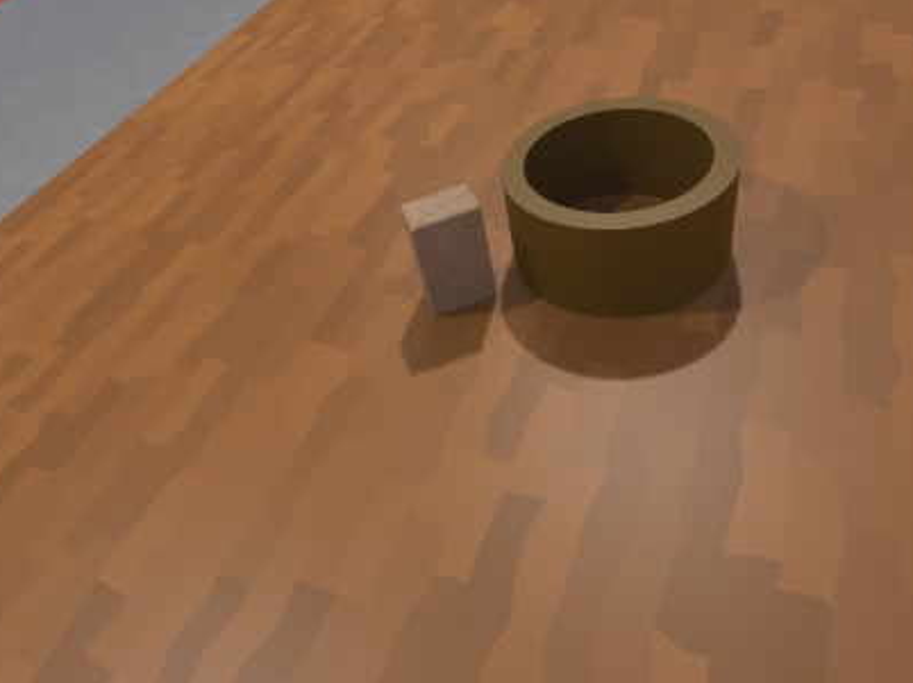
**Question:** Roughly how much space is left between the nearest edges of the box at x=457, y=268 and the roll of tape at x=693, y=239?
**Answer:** 1.4 cm

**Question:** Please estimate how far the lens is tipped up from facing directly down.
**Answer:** 43 deg

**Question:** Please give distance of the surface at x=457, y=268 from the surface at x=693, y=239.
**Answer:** 9.4 cm

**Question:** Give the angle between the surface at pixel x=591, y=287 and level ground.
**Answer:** 90 deg

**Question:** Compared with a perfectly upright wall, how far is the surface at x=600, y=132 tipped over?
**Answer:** 0 deg

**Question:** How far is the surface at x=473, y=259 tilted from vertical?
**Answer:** 0 deg

